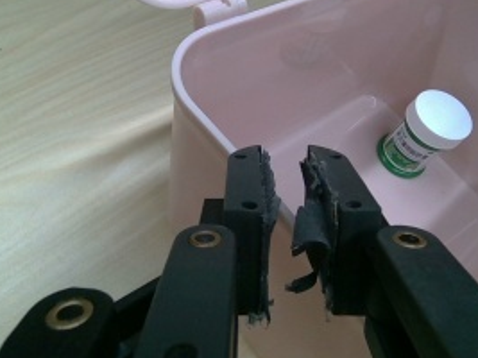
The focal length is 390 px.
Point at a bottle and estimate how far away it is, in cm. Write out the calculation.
Pixel: (435, 127)
Edges: (388, 170), (458, 100)
Span in pixels = sqrt((458 - 388)^2 + (170 - 100)^2) = 99 px
Physical span: about 6.6 cm
Depth = focal length * physical span / span in pixels = 390 * 6.6 / 99 = 26.0 cm
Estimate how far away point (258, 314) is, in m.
0.08
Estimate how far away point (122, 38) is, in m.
0.30
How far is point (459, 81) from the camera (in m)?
0.27
